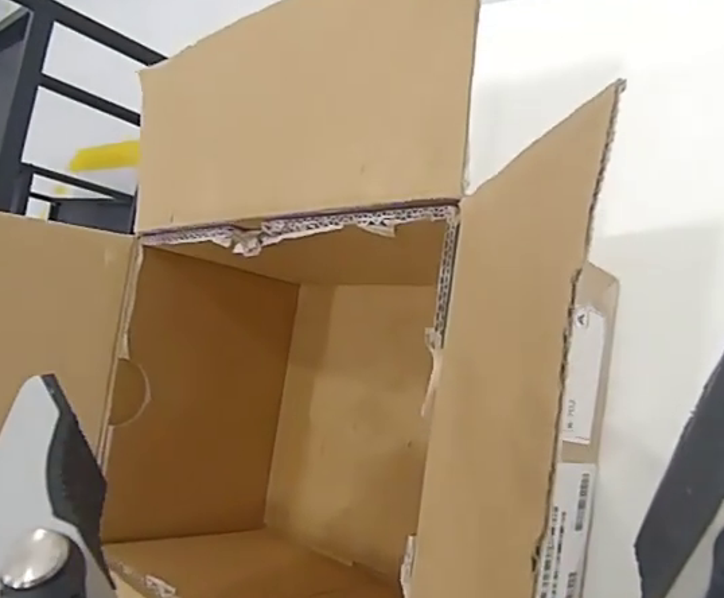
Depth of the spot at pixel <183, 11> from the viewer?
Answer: Approximately 2291 mm.
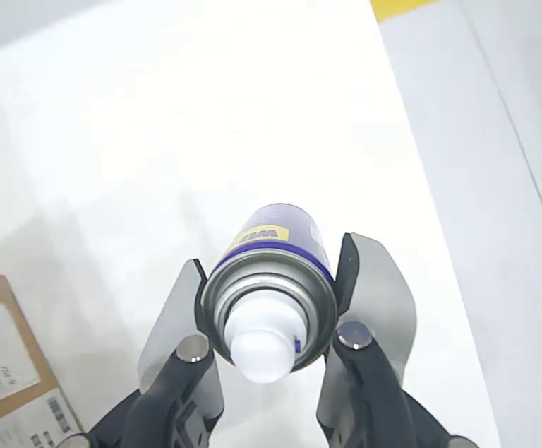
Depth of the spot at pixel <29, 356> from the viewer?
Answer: Approximately 284 mm.
